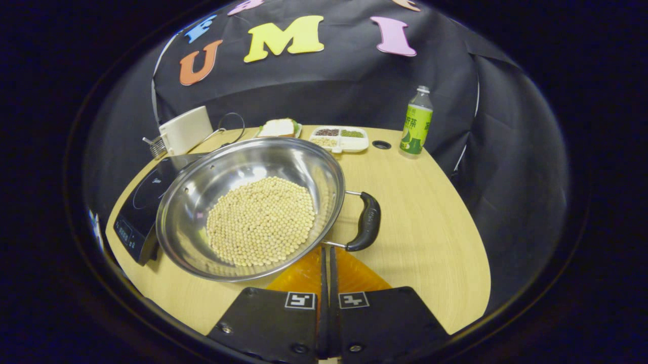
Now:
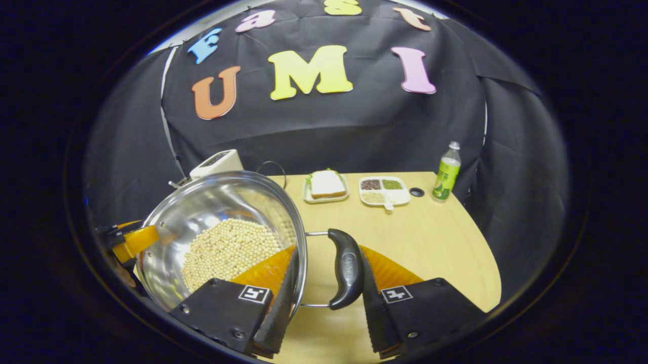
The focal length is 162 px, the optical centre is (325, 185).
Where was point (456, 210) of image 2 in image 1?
[429, 167]
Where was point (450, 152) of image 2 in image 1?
[418, 96]
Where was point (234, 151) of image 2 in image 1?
[202, 107]
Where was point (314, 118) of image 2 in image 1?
[282, 76]
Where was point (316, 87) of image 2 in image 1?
[287, 49]
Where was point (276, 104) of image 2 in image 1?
[248, 66]
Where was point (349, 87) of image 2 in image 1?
[320, 47]
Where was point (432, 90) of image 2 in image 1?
[412, 53]
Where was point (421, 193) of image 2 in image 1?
[387, 146]
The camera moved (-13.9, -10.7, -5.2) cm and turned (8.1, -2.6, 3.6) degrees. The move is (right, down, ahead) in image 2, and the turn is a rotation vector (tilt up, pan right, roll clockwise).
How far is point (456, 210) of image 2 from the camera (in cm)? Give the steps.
Same point in image 1: (429, 167)
Lens distortion: too large to triangulate
Depth ≈ 37.8 cm
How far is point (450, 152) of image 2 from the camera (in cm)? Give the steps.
Same point in image 1: (418, 96)
Lens distortion: too large to triangulate
Depth ≈ 34.7 cm
